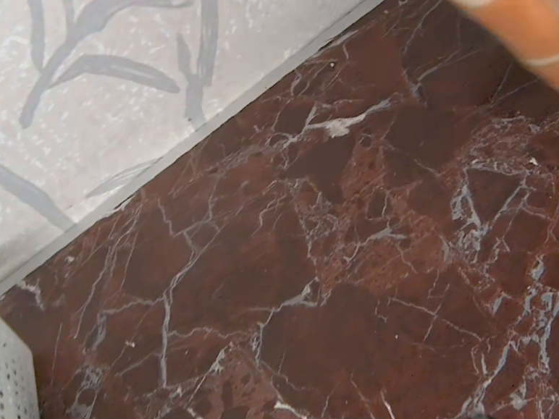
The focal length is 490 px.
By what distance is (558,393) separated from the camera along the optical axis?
1.102 feet

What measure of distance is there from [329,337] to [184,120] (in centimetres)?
30.1

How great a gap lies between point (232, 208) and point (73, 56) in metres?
0.21

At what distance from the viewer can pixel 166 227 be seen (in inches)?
20.07

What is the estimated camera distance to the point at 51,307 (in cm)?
52.0

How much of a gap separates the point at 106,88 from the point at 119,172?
112 mm

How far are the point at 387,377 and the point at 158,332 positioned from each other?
0.683ft

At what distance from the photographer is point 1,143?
48.0cm

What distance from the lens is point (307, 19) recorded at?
56.4 cm

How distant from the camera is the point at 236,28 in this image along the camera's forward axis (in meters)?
0.53

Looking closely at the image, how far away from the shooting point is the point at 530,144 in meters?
0.41

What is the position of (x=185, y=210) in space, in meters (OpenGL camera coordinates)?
(-0.103, 0.000, -0.511)

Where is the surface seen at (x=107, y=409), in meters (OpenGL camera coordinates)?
(-0.158, -0.167, -0.441)

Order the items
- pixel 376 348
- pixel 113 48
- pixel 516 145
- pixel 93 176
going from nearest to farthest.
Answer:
pixel 376 348, pixel 516 145, pixel 113 48, pixel 93 176

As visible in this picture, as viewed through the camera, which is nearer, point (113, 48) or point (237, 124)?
point (113, 48)

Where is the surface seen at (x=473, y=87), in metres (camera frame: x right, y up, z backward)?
(0.170, 0.104, -0.453)

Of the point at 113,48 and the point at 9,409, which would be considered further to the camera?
the point at 113,48

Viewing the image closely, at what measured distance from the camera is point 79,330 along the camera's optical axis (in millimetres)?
493

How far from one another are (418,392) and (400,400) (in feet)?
0.04

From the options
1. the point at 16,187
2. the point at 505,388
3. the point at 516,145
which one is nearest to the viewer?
the point at 505,388

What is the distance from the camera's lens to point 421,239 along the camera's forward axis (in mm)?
409

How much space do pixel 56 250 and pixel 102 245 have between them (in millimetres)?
93

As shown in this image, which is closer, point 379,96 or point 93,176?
point 379,96
